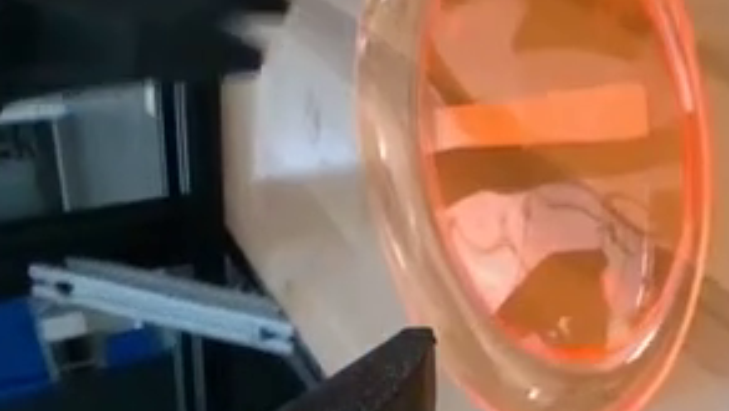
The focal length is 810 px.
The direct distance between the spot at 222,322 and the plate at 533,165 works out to 11.0 inches.
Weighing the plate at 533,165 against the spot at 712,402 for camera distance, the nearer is the spot at 712,402.
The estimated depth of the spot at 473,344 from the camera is 10.1 inches.
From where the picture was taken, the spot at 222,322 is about 17.9 inches away.
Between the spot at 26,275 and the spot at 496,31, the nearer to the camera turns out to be the spot at 496,31.
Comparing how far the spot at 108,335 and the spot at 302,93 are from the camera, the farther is the spot at 108,335.
